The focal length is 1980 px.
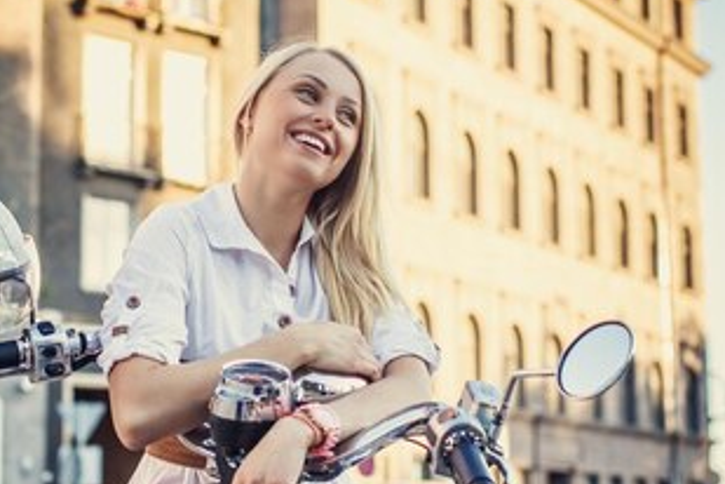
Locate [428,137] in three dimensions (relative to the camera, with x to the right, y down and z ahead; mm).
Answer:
(1638, -2605, 49619)

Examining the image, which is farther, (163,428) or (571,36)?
(571,36)

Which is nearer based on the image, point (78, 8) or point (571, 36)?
point (78, 8)

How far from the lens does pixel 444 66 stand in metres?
50.7

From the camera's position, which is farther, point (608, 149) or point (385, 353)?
point (608, 149)

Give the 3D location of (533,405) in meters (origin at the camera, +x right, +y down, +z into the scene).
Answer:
(4.68, 4.46, 54.34)

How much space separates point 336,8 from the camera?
4426 cm

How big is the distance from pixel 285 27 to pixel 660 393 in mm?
26627

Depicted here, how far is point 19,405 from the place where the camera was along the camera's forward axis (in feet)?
112

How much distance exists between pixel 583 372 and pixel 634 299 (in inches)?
2401

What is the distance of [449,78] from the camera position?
5090 cm

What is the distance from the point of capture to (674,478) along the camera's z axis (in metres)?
63.9

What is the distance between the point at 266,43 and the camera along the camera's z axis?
141ft

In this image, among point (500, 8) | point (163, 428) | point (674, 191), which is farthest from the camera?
point (674, 191)

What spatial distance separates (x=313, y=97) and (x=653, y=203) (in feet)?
206

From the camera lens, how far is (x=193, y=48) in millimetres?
40054

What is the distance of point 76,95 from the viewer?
37182mm

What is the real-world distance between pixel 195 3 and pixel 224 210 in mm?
37897

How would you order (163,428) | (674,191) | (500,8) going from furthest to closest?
(674,191), (500,8), (163,428)

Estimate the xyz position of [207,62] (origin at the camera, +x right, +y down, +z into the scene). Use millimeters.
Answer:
(-3156, -3658, 40432)

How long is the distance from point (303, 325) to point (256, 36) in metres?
39.7

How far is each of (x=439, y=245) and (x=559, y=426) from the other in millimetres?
8347

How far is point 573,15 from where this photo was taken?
2334 inches
